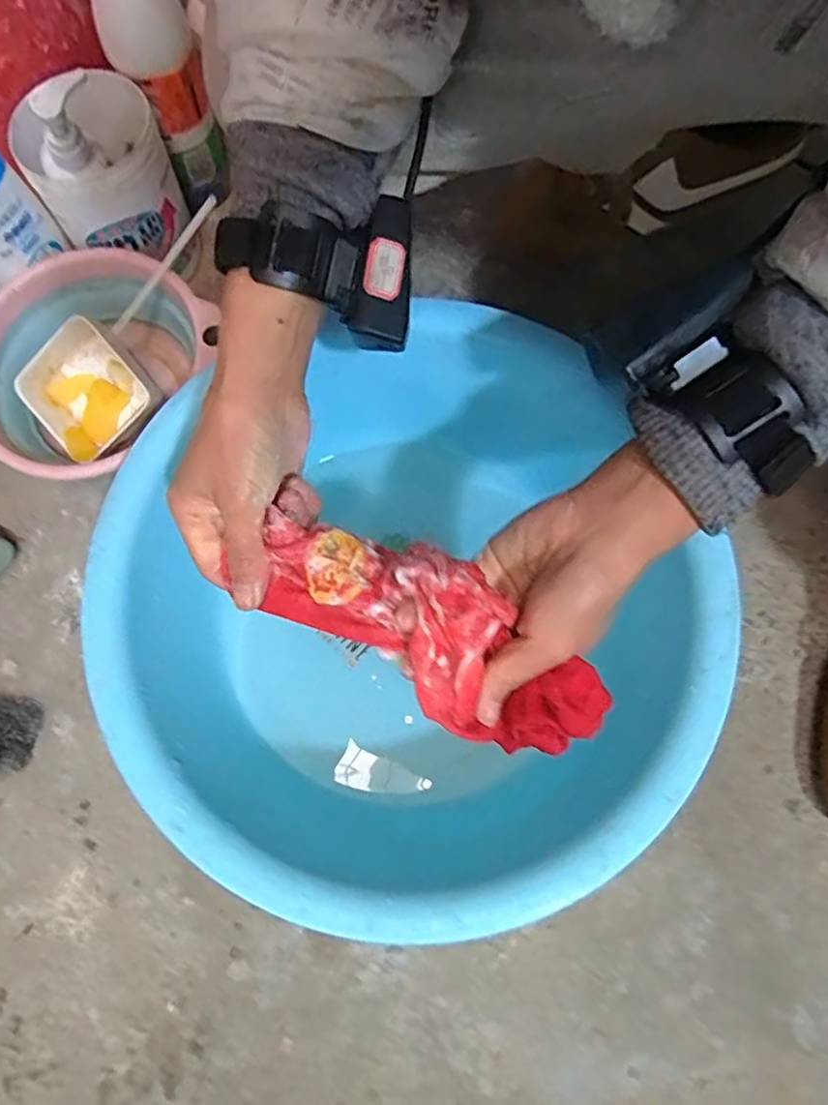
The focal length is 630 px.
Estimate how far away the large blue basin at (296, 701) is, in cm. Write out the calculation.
Edge pixels: (82, 622), (743, 622)
True span ~ 44.0 cm
Span in pixels = 743 - 82 = 661 px
Depth = focal length * true span / span in pixels = 630 * 44.0 / 661 = 41.9 cm
